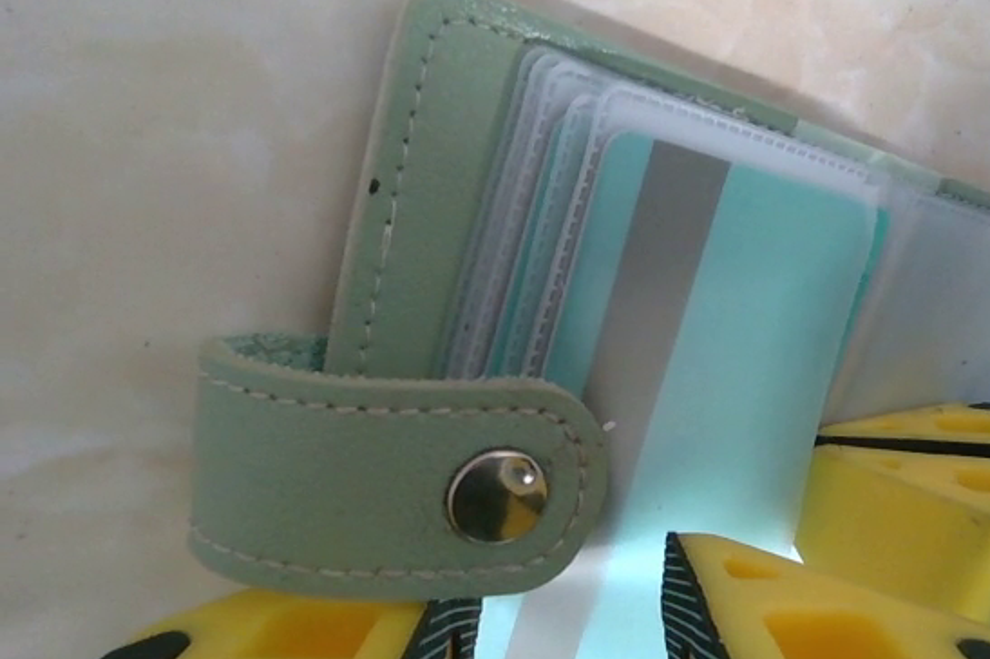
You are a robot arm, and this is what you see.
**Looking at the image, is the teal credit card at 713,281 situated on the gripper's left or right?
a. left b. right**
b. right

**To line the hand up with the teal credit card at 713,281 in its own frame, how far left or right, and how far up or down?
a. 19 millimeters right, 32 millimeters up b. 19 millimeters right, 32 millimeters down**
a. 19 millimeters right, 32 millimeters up

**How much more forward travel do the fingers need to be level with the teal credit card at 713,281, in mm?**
20 millimeters

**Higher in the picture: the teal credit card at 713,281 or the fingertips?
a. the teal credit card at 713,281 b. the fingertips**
a. the teal credit card at 713,281

